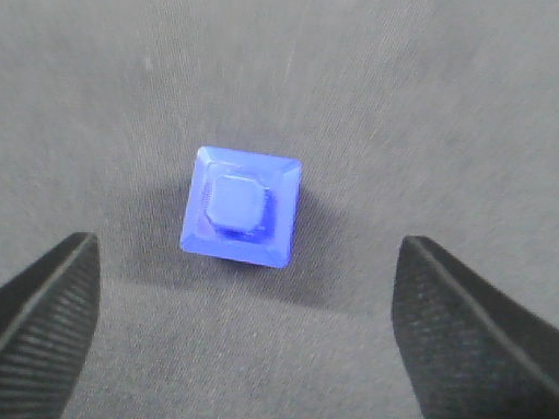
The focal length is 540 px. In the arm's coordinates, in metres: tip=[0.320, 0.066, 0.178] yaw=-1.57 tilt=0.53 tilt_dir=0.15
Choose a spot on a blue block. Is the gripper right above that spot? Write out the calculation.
Blue block: at (243, 197)
Spot straight below the gripper: (268, 250)
Offset right in the picture ≈ -0.009 m
Offset up in the picture ≈ 0.021 m
Picture right, in the arm's axes = (cos(yaw), sin(yaw)) = (cos(-1.57), sin(-1.57)) = (0.001, -1.000)
Picture up, in the arm's axes = (-sin(yaw), cos(yaw)) = (1.000, 0.001)
Move = offset right * picture right + offset up * picture up = -0.009 * (0.001, -1.000) + 0.021 * (1.000, 0.001) = (0.021, 0.009) m
Target = tip + move = (0.320, 0.066) + (0.021, 0.009) = (0.341, 0.075) m
Length of the move = sqrt(0.021^2 + 0.009^2) = 0.023 m
Lined up (within 0.02 m)? 0.023 >= 0.02, so no
